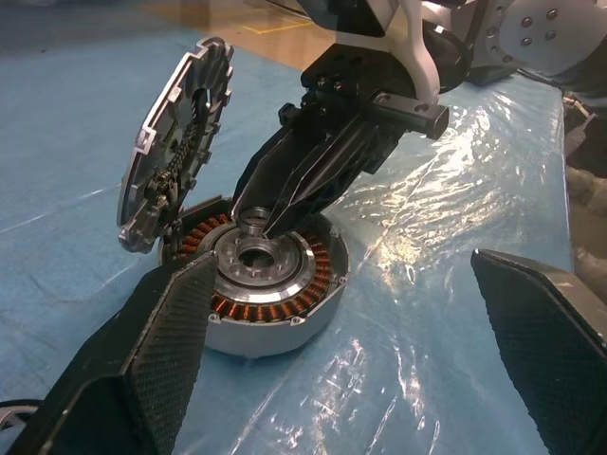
Input: Which one is more in the foreground, the point at column 249, row 401 or the point at column 117, row 267? Answer in a sentence.
Output: The point at column 249, row 401 is closest.
Input: Let me know the depth of the point at column 292, row 312. Report lengths in mm. Tell me briefly.
Output: Estimated at 170 millimetres.
Input: How far does the point at column 117, row 267 sit from the point at column 292, row 312? Report lengths in mm. Answer in a sentence.
Output: I get 104 millimetres.
Input: How far from the camera would you say the point at column 226, row 428 is? Report lengths in mm. Tell me briefly.
Output: Looks like 148 millimetres.
